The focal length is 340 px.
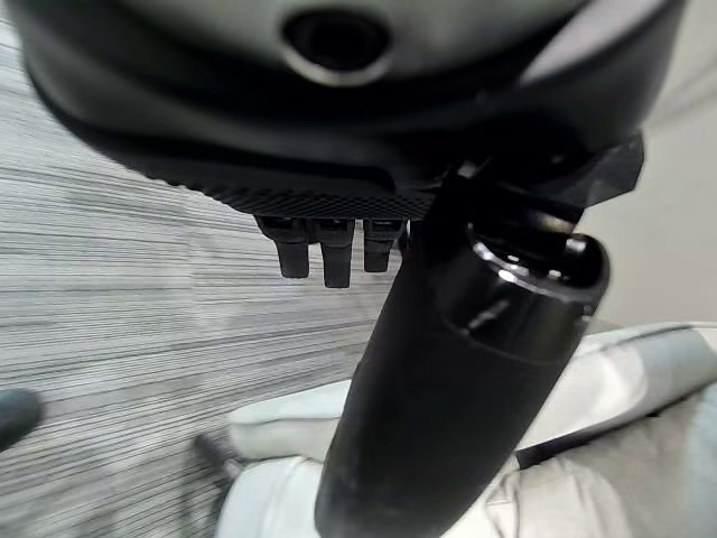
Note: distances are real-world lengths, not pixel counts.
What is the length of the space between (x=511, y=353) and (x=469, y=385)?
11mm

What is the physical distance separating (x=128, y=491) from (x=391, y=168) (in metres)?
0.650

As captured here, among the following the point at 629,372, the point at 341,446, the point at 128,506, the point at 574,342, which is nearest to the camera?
the point at 574,342

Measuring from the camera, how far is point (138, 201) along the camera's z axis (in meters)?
0.612

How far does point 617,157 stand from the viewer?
63 millimetres

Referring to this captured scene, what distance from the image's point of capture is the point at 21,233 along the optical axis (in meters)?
0.497

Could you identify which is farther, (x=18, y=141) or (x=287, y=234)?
(x=18, y=141)

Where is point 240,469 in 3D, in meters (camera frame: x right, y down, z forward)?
(-0.209, 0.290, 0.533)

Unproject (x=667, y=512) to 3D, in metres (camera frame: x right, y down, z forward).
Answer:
(0.285, 0.223, 0.326)

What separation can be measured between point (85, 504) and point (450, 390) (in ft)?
2.075

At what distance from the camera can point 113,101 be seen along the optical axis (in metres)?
0.052

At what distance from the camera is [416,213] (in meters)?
0.085

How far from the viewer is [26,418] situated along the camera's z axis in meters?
0.443

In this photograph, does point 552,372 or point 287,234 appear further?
point 287,234

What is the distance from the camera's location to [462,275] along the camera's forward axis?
2.60 inches

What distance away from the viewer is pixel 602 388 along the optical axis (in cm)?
31.8

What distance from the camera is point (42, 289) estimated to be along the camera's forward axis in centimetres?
49.6

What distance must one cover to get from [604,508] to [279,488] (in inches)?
13.73

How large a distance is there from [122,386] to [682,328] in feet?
2.401

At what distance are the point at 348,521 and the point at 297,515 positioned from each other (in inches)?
12.09

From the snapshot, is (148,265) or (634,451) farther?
(148,265)

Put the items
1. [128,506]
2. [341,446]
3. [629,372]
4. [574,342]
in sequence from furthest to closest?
[128,506], [629,372], [341,446], [574,342]

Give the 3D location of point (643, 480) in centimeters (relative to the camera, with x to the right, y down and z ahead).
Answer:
(27.4, 20.0, 34.3)
